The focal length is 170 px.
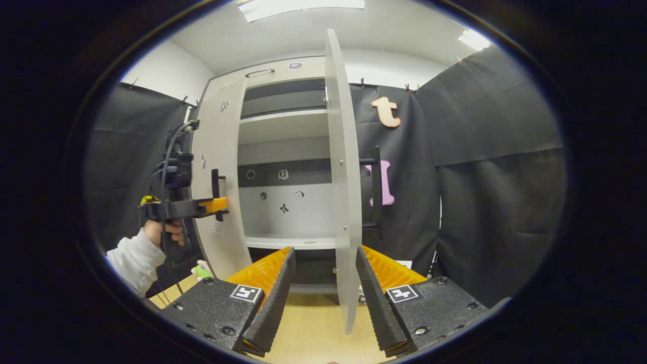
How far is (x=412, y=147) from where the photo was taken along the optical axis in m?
0.947

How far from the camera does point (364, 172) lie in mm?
950

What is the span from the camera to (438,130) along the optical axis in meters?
0.820

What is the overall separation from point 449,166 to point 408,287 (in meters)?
1.074

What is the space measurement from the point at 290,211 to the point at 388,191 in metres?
0.605

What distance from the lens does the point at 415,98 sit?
928 mm

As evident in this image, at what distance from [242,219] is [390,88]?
1.414 metres

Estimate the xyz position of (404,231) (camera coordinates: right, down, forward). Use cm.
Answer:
(54.3, 34.9, 96.2)

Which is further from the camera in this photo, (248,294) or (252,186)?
(252,186)

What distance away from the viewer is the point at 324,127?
0.566 metres

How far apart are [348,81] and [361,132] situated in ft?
2.753

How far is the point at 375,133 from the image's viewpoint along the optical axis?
3.149 feet

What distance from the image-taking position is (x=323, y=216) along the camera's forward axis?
29.62 inches

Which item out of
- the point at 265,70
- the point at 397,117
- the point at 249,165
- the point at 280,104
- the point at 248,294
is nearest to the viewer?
the point at 248,294

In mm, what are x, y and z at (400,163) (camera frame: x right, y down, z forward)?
(491, -163, 953)

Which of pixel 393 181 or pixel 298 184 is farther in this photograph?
pixel 393 181

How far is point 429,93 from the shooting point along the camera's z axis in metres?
0.792

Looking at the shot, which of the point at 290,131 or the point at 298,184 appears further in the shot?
the point at 298,184

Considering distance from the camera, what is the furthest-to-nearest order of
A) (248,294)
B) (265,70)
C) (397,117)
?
(397,117), (265,70), (248,294)

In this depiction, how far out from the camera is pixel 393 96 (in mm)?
952

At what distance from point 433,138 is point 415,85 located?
1.895 ft

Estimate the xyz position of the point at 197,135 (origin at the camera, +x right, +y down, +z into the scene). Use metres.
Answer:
(-0.437, -0.197, 0.406)

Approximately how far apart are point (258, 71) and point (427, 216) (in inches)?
52.05
